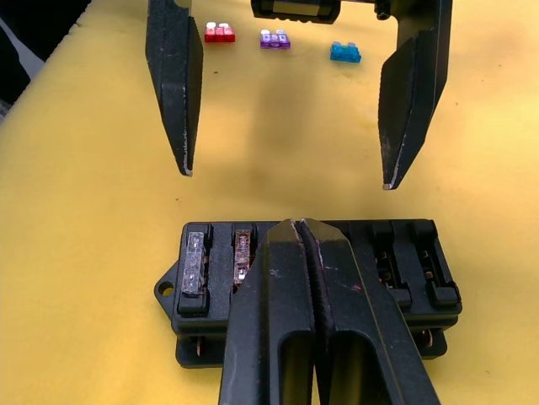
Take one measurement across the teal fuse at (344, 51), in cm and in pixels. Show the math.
Physical size ≈ 1.8 cm
Edge pixels: (330, 50), (359, 53)
Apparent size = √((359 - 330)² + (53 - 50)²) = 29 px
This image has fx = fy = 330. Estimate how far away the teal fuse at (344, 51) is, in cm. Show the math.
Depth = focal length × physical size / apparent size = 330 × 1.8 / 29 = 20.5 cm
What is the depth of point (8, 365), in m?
0.108
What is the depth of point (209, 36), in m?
0.200
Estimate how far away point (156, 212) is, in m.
0.141
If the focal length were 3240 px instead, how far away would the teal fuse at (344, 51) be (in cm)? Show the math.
Depth = focal length × physical size / apparent size = 3240 × 1.8 / 29 = 201.1 cm
